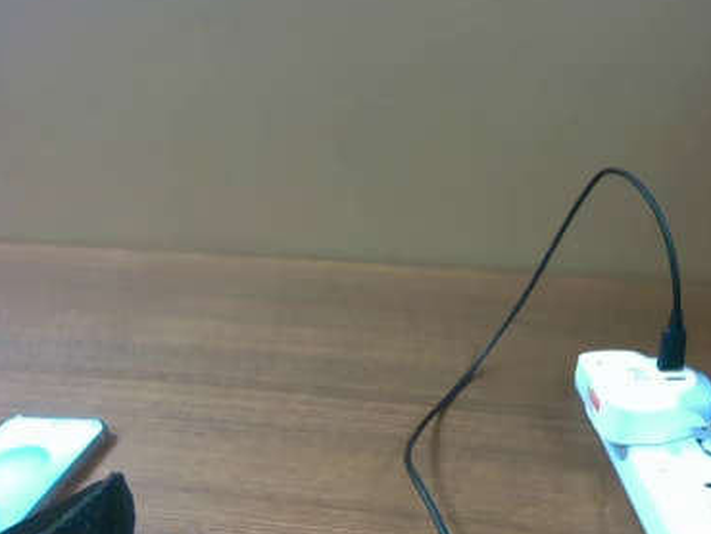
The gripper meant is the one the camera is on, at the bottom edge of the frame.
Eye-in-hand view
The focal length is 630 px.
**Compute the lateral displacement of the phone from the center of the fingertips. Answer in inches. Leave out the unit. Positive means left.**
9.4

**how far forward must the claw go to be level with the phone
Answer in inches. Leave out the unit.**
8.1

